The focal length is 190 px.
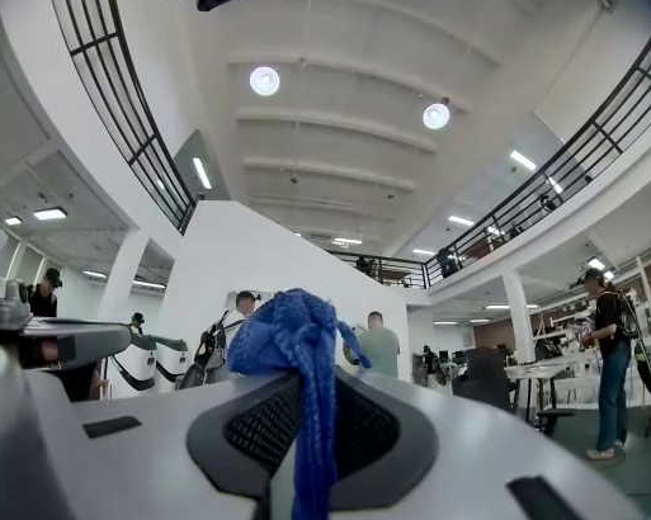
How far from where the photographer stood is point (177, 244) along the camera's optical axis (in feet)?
9.388

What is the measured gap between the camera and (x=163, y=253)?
8.675ft

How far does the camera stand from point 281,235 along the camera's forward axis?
327.9cm

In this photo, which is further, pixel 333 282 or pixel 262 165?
pixel 262 165

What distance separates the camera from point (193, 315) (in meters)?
2.385

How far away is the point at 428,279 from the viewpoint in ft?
16.811

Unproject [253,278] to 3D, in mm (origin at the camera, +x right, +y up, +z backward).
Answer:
(-1100, -272, -2799)

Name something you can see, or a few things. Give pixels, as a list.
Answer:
- blue cloth [292,344]

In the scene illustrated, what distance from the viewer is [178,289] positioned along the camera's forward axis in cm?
254.4

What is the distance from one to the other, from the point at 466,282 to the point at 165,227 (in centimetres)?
583.5

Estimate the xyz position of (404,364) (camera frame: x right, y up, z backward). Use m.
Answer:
(1.317, -1.719, -2.792)

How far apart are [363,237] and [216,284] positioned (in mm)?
6202

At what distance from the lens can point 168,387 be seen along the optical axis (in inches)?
59.75

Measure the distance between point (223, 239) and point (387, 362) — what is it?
309.5cm

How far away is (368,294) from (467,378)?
2342 millimetres

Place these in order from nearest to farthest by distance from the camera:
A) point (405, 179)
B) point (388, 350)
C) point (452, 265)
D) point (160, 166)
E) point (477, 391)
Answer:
point (477, 391), point (388, 350), point (160, 166), point (452, 265), point (405, 179)

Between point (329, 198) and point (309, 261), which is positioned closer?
point (309, 261)

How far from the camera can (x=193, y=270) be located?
272.5 centimetres
